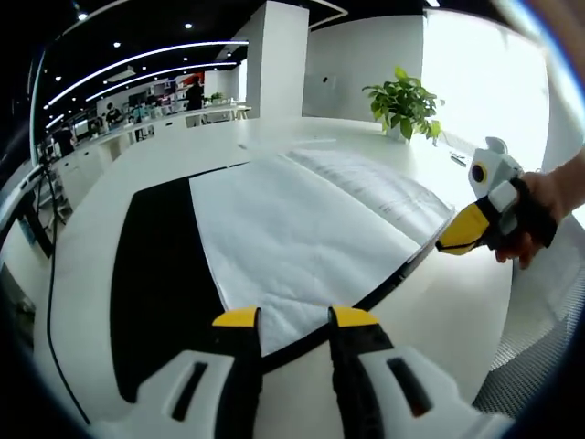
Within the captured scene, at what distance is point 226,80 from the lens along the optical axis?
507.0cm

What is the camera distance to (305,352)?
10.2 centimetres

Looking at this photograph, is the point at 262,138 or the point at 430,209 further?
the point at 262,138

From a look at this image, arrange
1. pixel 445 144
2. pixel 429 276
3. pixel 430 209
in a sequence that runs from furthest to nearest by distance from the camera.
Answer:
pixel 445 144
pixel 430 209
pixel 429 276

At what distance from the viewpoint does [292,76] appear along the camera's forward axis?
2329 mm

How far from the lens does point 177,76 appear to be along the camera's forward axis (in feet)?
13.386

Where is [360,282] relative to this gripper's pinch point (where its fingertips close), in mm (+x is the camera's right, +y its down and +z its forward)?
(49, -8, 28)

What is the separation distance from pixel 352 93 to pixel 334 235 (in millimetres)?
3206

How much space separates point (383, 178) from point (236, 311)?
0.309 meters

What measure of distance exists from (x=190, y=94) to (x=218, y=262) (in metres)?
4.647

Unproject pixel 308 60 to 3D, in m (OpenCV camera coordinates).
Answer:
(0.275, -3.209, 2.908)

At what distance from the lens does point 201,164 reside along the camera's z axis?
350 mm

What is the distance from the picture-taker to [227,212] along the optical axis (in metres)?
0.213

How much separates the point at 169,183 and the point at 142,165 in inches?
8.65

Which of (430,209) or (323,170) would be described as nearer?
(430,209)

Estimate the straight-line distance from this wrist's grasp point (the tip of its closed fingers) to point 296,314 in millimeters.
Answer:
10

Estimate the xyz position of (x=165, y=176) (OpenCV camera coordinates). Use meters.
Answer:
(-0.246, -0.081, 0.301)

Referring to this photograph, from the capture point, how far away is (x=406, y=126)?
0.649 metres

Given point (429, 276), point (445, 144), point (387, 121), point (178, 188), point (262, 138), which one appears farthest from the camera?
point (445, 144)

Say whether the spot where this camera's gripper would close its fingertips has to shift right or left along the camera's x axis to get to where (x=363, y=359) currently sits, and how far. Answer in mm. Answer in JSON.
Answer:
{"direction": "right", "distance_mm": 23}

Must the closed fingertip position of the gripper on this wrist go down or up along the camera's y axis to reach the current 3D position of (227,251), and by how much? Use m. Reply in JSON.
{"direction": "up", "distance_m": 0.029}

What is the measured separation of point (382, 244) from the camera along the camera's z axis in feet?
0.572

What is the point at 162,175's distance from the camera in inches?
12.21

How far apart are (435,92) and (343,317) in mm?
2725

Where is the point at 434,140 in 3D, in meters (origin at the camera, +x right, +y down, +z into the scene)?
(0.991, -0.561, 1.014)

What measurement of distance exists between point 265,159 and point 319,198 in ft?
0.544
